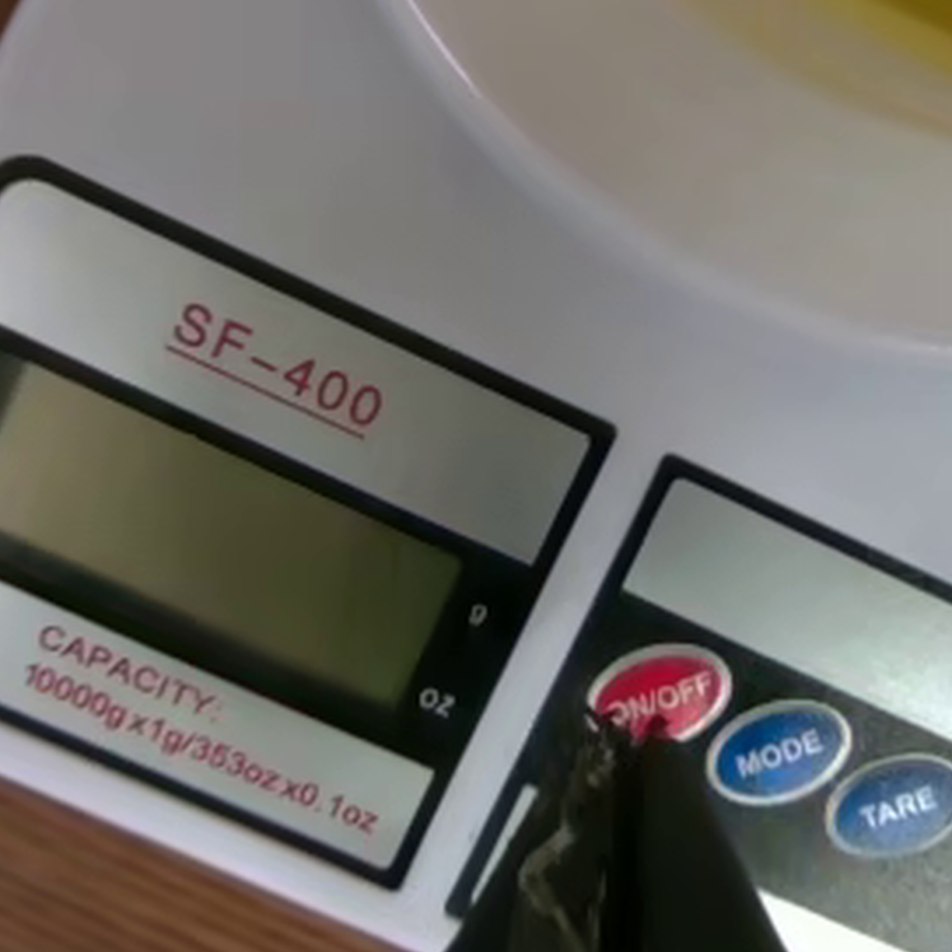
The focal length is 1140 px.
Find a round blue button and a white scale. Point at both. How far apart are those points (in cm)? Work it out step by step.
Round blue button: pixel (778, 747), depth ≈ 12.3 cm
White scale: pixel (803, 428), depth ≈ 12.0 cm
Gap in the image plane ≈ 3.5 cm
Depth gap = 12.3 − 12.0 = 0.3 cm
Distance = √(gap in the image plane² + depth gap²) = √(3.5² + 0.3²) = 3.5 cm
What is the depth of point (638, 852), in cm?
7.1
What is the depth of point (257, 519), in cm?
11.9
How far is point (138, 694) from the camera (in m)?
0.120
